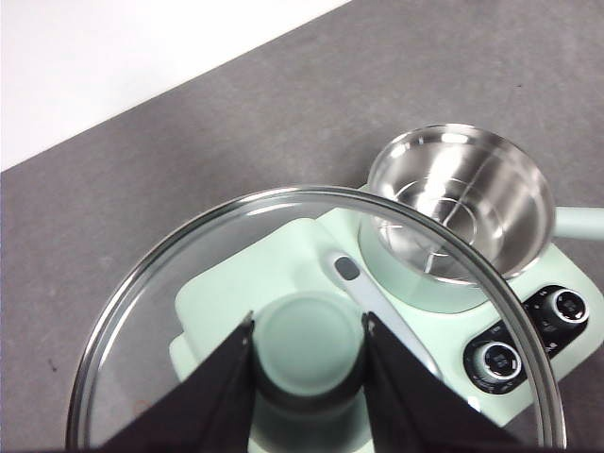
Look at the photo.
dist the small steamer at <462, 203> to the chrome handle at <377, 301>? 14.7 cm.
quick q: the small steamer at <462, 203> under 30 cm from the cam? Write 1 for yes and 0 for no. 0
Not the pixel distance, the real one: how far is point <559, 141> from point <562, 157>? 2.5 cm.
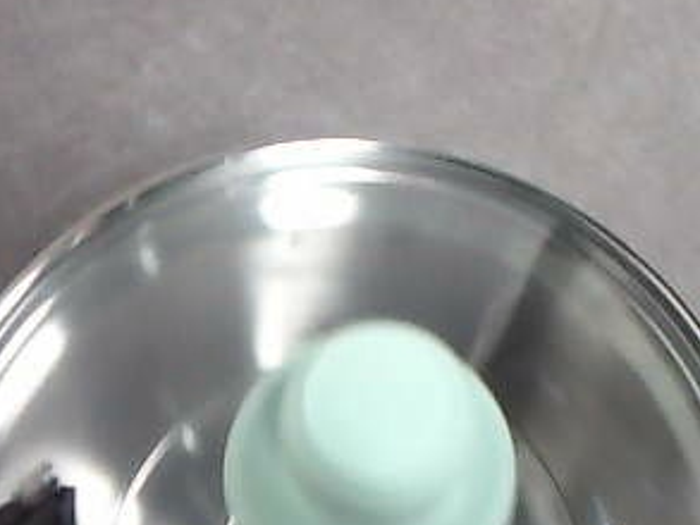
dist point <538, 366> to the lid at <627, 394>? 2.1 cm.
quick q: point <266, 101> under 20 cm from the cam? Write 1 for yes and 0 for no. 0
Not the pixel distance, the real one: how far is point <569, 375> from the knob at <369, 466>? 8.1 cm.
